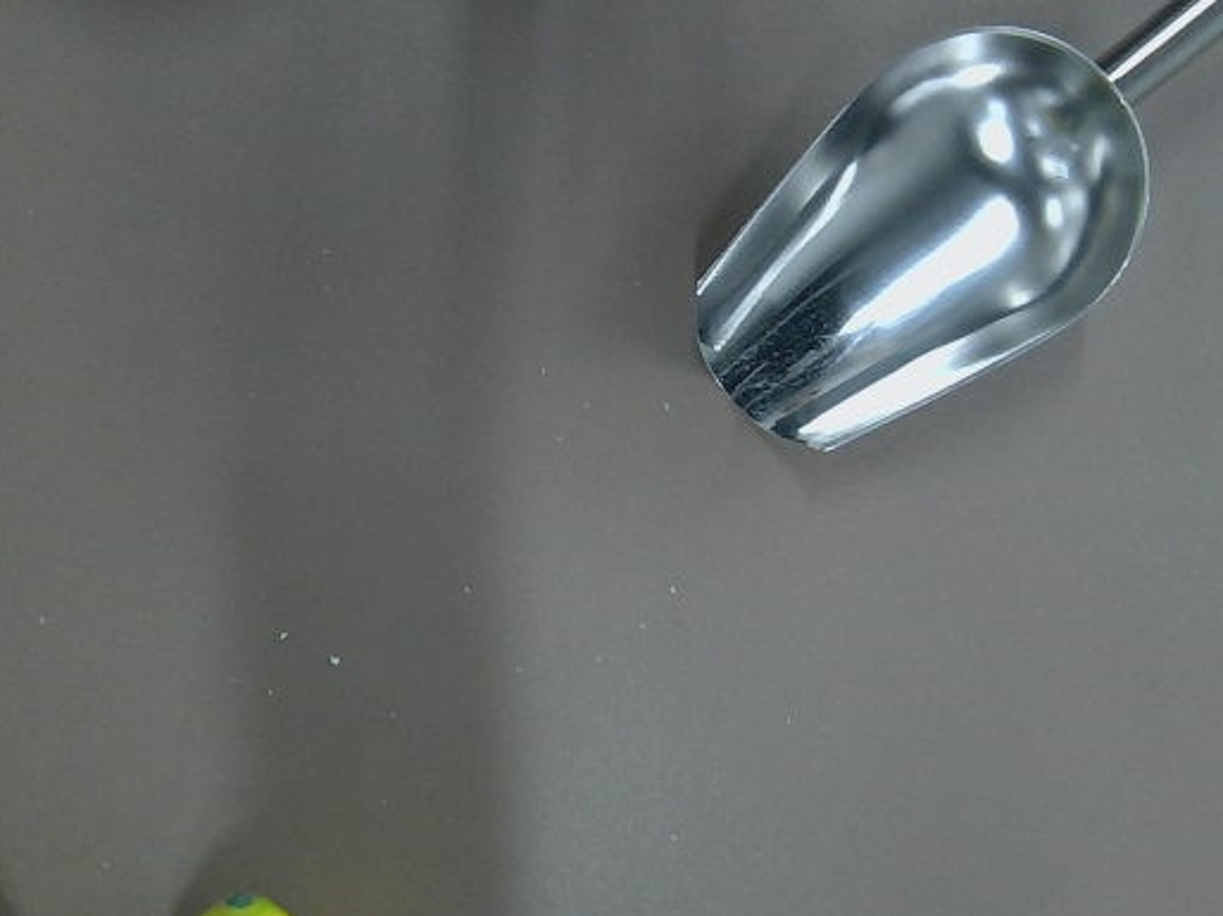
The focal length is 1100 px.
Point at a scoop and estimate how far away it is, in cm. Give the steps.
Pixel: (933, 231)
Opposite edges: (951, 36), (1141, 226)
Span in the image = √((1141 − 951)² + (226 − 36)²) = 269 px
Real span ≈ 8.1 cm
Distance from the camera = focal length × real span / span in the image = 1100 × 8.1 / 269 = 33.1 cm
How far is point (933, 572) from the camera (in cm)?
37.9
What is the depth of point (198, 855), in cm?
38.0
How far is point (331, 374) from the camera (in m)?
0.373
